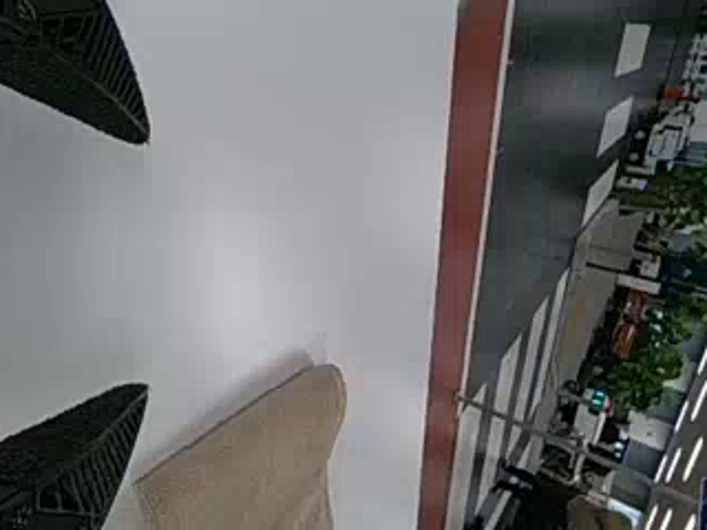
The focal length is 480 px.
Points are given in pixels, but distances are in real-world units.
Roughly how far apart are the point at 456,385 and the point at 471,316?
0.562m

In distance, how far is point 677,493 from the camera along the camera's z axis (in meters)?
2.818

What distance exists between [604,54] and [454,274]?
11.191ft

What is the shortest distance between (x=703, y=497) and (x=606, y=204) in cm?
540.1

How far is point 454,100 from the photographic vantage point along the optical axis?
8.079ft

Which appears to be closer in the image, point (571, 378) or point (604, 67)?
point (604, 67)

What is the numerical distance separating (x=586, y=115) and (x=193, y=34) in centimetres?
550.1

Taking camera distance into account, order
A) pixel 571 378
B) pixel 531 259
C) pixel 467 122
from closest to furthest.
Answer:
pixel 467 122 < pixel 531 259 < pixel 571 378

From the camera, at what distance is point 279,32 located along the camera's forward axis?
30.6 centimetres

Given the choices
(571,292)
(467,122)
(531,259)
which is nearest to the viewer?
(467,122)

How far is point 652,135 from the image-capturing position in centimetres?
791.6

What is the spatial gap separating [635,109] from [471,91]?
6.269 m

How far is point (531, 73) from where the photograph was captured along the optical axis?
10.797ft

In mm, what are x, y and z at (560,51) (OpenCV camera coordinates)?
(1571, -1625, 3664)

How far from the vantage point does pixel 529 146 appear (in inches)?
143.96

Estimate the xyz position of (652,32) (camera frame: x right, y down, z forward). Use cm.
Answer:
(425.0, -331.5, 685.9)

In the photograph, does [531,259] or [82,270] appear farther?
[531,259]

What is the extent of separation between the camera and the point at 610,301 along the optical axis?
11.482 meters

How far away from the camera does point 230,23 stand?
276 mm

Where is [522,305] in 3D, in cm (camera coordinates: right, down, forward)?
(165.7, 40.3, 475.6)

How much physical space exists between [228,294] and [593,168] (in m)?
6.531

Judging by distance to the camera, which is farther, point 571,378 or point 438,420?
point 571,378

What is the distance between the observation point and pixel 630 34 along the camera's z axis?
5.683m
